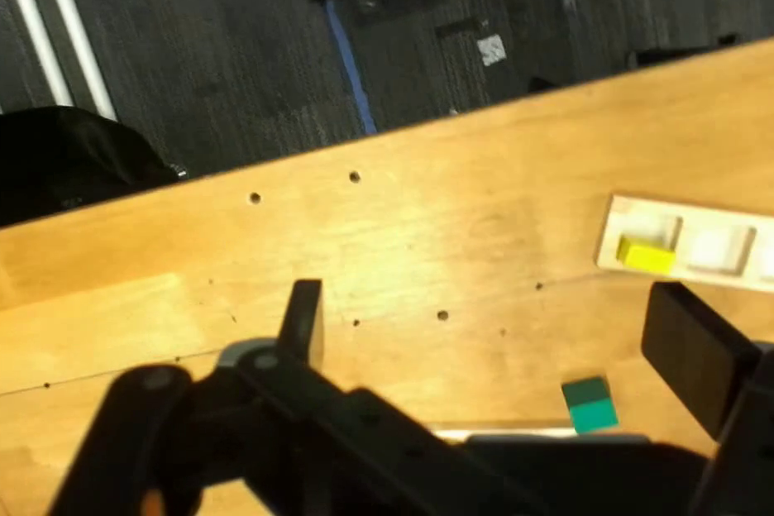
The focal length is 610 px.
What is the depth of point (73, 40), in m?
1.40
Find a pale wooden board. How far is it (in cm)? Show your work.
Location: (681, 217)
Opposite edges: (747, 287), (757, 215)
Span in pixels = √((757 − 747)² + (287 − 215)²) = 73 px
Real span ≈ 5.4 cm
Distance = focal length × real span ÷ span in pixels = 610 × 5.4 ÷ 73 = 45.1 cm
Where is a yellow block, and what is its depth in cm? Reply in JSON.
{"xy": [648, 258], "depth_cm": 42.8}
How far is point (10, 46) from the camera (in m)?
1.41
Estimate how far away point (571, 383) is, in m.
0.48
